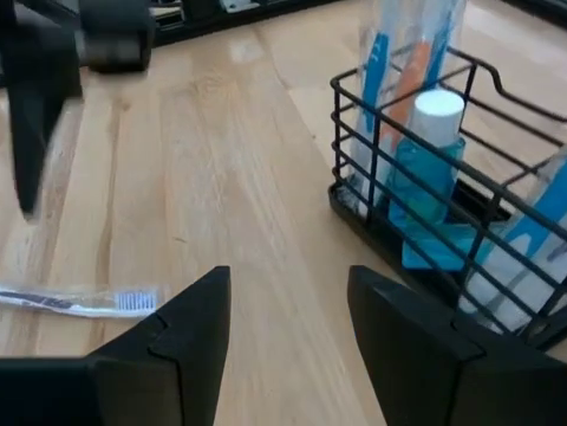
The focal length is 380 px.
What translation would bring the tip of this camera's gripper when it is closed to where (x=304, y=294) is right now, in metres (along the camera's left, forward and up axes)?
(-0.011, 0.134, -0.032)

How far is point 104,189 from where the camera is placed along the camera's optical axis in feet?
1.104

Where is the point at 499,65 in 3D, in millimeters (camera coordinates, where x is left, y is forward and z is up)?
(-215, 399, 147)

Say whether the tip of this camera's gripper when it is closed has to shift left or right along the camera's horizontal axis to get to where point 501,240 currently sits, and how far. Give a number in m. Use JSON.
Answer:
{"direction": "right", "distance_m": 0.087}

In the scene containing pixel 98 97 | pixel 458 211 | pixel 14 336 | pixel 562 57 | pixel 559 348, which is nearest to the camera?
pixel 458 211

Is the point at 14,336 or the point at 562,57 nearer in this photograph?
the point at 14,336

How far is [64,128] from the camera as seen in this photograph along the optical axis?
41.9cm

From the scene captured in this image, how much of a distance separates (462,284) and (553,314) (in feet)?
0.139

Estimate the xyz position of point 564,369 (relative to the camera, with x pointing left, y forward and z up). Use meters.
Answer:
(-0.030, 0.043, -0.017)

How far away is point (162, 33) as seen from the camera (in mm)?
532

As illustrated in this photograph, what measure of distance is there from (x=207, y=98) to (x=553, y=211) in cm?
35.5

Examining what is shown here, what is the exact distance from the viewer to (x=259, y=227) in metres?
0.286

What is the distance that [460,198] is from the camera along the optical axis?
0.886 ft

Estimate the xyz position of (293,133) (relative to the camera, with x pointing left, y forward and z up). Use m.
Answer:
(-0.009, 0.361, 0.075)

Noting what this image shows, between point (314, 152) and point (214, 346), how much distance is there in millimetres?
275

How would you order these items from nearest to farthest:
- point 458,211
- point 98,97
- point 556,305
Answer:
point 556,305
point 458,211
point 98,97

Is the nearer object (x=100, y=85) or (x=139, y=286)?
(x=139, y=286)

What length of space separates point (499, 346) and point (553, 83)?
396 mm

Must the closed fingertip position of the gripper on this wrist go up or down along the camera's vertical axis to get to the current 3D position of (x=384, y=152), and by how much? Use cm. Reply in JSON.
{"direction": "up", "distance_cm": 5.3}

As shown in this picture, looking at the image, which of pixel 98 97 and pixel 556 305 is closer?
pixel 556 305

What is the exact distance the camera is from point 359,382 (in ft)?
0.670

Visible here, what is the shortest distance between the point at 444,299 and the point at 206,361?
180 mm

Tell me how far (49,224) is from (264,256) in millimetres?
195

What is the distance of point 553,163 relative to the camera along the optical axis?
0.501ft

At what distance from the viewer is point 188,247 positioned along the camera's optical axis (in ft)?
0.917

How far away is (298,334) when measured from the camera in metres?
0.226

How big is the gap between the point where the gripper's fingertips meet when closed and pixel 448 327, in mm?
48
